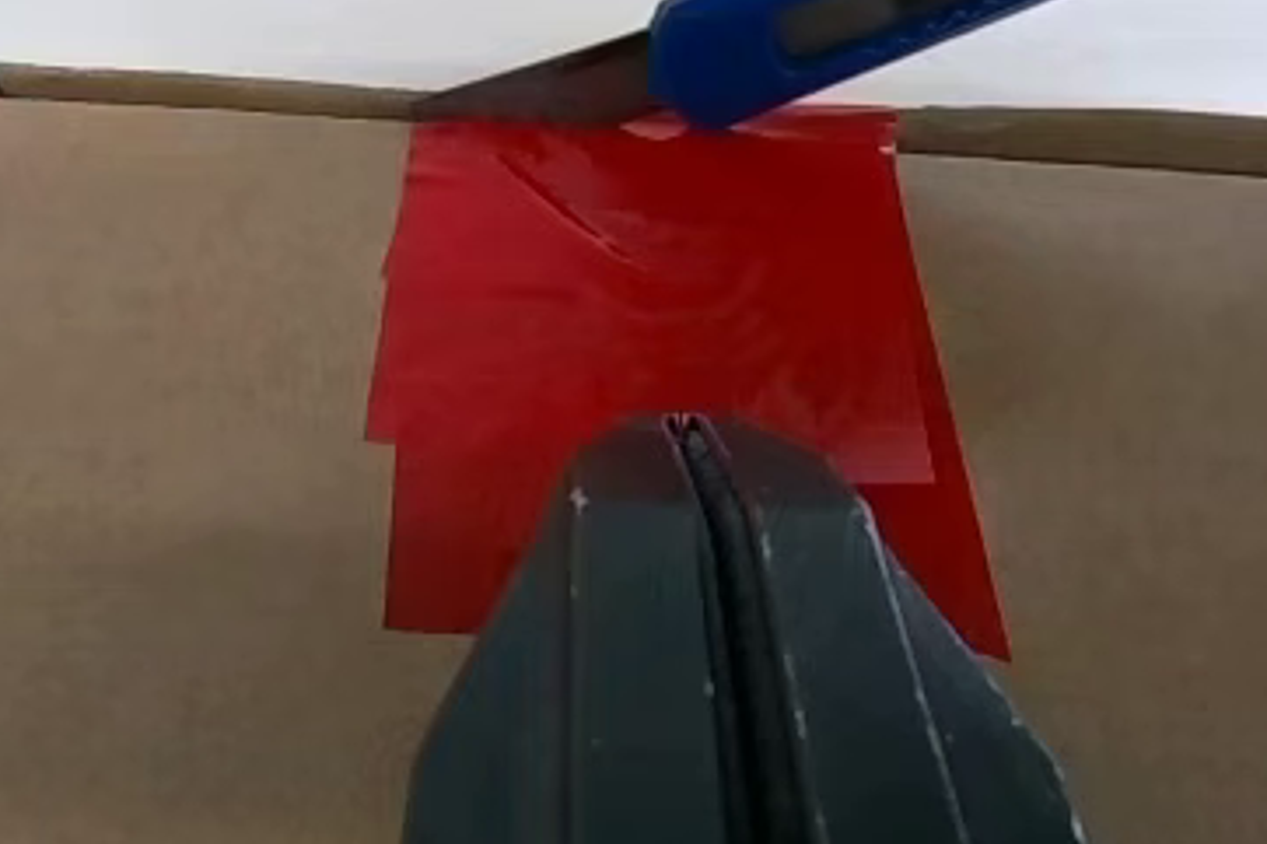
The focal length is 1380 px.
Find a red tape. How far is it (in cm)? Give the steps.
Pixel: (649, 288)
Endpoints: (368, 401), (941, 380)
Size in the image = sqrt((941 - 368)^2 + (401 - 380)^2) = 573 px
Real size ≈ 4.7 cm
Distance = focal length * real size / size in the image = 1380 * 4.7 / 573 = 11.3 cm
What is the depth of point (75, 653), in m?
0.10
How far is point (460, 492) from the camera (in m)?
0.10
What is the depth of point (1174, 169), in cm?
13.3
